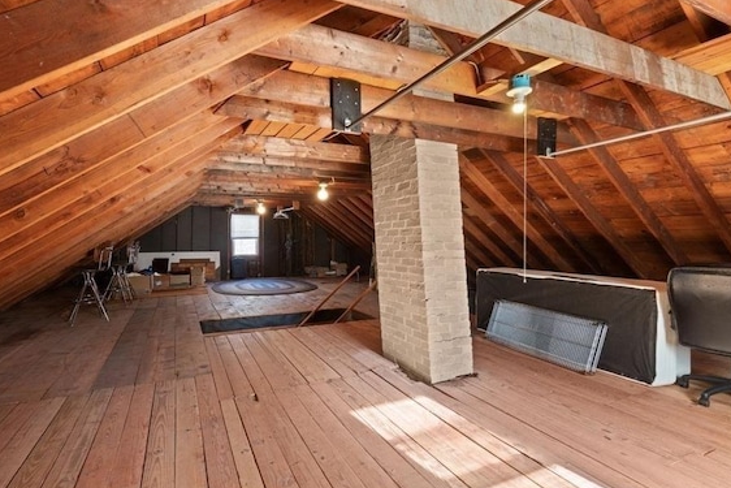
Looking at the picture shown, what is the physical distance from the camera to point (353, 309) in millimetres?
6382

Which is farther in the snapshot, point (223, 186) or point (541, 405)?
point (223, 186)

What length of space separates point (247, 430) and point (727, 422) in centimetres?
312

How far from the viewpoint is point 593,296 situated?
11.6ft

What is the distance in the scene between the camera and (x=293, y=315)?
20.9ft

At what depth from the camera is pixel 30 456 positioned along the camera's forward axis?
2.05 metres

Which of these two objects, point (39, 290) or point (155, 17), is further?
point (39, 290)

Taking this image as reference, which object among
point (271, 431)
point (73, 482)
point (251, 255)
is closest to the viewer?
point (73, 482)

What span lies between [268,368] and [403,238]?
5.84 ft

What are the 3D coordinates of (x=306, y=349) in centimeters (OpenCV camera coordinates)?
(-67, 117, 405)

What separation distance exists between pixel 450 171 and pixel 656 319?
6.65ft

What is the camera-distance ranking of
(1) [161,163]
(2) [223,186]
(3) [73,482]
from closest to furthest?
(3) [73,482], (1) [161,163], (2) [223,186]

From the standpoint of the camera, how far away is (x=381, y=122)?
2.99 metres

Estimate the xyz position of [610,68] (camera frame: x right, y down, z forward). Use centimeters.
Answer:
(143, -103, 217)

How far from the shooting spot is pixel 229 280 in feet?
36.7

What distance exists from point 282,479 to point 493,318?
10.9 ft

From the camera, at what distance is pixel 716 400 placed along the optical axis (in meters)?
2.84

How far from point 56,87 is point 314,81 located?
1570 millimetres

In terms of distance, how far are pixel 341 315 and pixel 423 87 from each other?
4.33m

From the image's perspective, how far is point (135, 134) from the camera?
1.98 metres

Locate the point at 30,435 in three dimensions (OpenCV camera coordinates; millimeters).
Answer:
(-2138, 1218, 2262)

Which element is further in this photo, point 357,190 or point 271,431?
point 357,190

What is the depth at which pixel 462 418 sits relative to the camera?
2540mm
